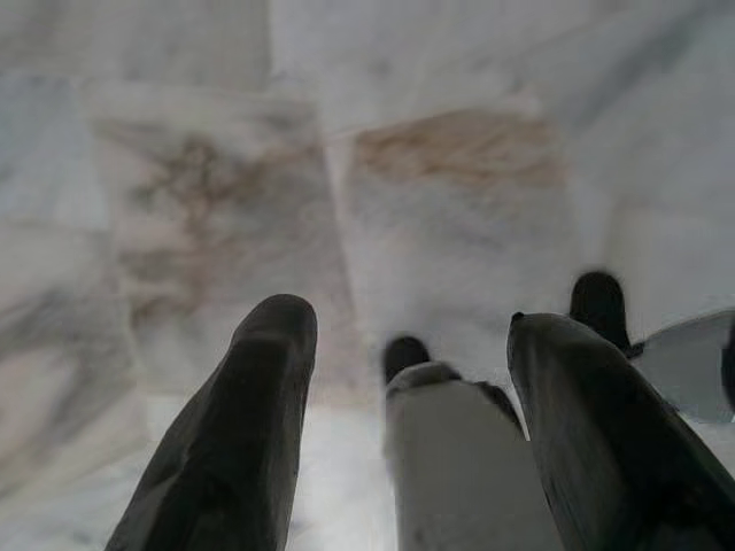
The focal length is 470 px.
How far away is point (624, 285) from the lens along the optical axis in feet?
2.155

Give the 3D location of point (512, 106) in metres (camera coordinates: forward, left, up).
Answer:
(0.661, -0.204, 0.244)

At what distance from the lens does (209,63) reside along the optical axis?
0.687 meters

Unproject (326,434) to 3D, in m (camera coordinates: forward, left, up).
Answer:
(0.686, 0.063, -0.232)

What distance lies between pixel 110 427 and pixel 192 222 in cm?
33.3

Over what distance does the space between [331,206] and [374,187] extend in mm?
69

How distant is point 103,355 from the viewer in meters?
0.696

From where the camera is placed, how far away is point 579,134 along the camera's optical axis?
0.656 meters

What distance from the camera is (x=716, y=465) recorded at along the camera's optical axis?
0.062 m

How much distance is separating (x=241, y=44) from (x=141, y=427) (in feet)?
1.933

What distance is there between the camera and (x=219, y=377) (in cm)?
7.3

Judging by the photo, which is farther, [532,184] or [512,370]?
[532,184]

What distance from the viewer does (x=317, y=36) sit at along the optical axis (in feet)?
2.214

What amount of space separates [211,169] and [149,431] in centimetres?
40.1

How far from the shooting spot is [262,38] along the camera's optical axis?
0.680 m

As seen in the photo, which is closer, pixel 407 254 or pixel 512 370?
pixel 512 370

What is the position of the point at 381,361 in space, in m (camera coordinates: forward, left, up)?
(0.683, -0.018, -0.123)

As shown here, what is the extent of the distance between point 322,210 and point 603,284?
41.2 cm

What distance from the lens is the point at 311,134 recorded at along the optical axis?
2.228ft

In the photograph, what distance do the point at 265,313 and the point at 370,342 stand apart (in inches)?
23.50
